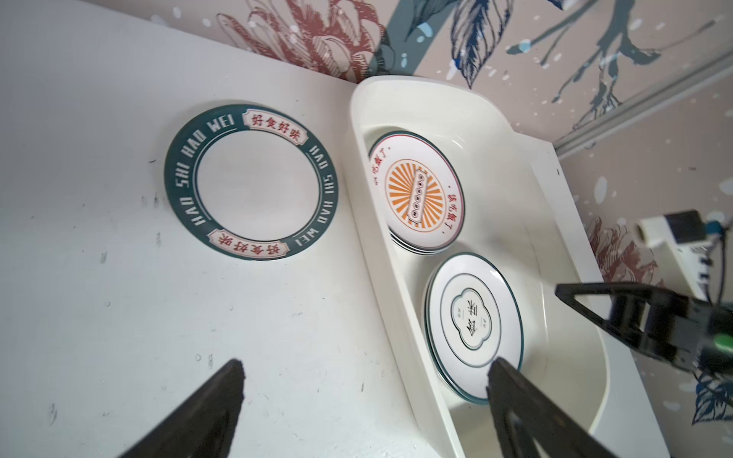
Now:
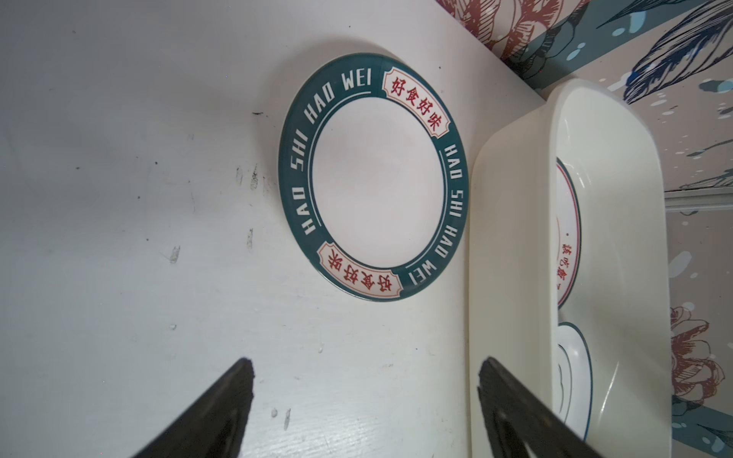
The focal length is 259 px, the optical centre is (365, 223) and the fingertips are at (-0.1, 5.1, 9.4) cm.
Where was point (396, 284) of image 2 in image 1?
[283, 248]
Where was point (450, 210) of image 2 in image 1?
[325, 190]
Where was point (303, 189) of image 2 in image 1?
[191, 198]
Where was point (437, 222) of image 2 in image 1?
[317, 201]
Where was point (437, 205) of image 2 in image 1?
[314, 189]
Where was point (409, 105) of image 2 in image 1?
[271, 129]
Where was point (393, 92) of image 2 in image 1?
[255, 124]
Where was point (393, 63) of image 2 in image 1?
[248, 106]
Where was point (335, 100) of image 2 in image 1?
[207, 139]
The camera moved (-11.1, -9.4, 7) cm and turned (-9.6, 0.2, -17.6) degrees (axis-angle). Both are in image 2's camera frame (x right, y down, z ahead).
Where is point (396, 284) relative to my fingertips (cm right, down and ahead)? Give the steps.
Match in image 1: (283, 248)
Lens distortion: small
Corrected for the turn = (283, 248) rotated by (9.6, -0.2, 17.6) degrees = (284, 179)
Disparity in x = 284 − 396 = -112 px
Pixels from centre = 284 − 365 = -81 px
Depth = (focal length × move right − pixels from centre × move ahead) ÷ disparity = (259 × (-11.1) − (-81) × 7) ÷ (-112) = (-2874.9 − (-567)) ÷ (-112) = -2307.9 ÷ (-112) = 20.6 cm
Right of the camera ≈ 2.5 cm
Down from the camera ≈ 4.5 cm
From the fingertips = (right, down, depth) − fingertips = (2.5, 4.5, 20.6) − (-0.1, 5.1, 9.4) = (2.6, -0.6, 11.2) cm
If I closed now, would that point be between the fingertips? no
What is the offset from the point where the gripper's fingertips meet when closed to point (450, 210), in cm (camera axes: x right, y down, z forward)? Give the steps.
Match in image 1: (325, 190)
Lens distortion: small
Corrected for the turn = (325, 190) rotated by (9.6, -0.2, 17.6) degrees = (342, 134)
Disparity in x = 342 − 450 = -108 px
Pixels from centre = 342 − 365 = -23 px
Depth = (focal length × move right − pixels from centre × move ahead) ÷ disparity = (259 × (-11.1) − (-23) × 7) ÷ (-108) = (-2874.9 − (-161)) ÷ (-108) = -2713.9 ÷ (-108) = 25.1 cm
Right of the camera ≈ 8.3 cm
Down from the camera ≈ -1.1 cm
From the fingertips = (right, down, depth) − fingertips = (8.3, -1.1, 25.1) − (-0.1, 5.1, 9.4) = (8.4, -6.2, 15.7) cm
If I closed now, would that point be between the fingertips? no
